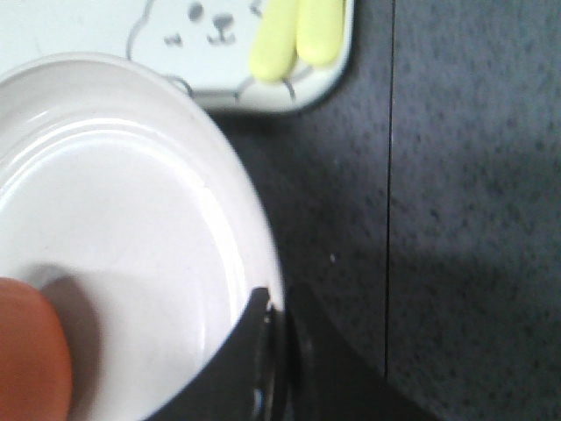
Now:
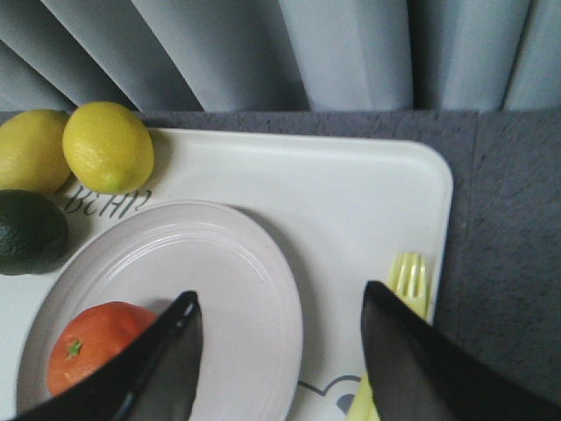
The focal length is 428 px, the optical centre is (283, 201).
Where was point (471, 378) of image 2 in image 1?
on the gripper
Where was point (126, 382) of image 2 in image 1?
on the gripper
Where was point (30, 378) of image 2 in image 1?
out of view
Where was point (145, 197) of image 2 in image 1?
out of view
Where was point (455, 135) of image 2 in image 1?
out of view
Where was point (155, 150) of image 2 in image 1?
out of view
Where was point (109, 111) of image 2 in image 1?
out of view
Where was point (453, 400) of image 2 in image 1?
on the gripper
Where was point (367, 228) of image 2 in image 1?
out of view
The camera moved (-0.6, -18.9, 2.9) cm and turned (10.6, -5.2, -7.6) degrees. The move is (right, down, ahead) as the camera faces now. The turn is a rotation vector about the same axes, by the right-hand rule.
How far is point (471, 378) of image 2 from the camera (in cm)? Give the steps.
In image 1: it moves with the camera, so can't triangulate
Depth by eye ≈ 7.1 cm
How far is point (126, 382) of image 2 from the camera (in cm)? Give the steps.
In image 1: it moves with the camera, so can't triangulate
Depth by eye ≈ 7.2 cm
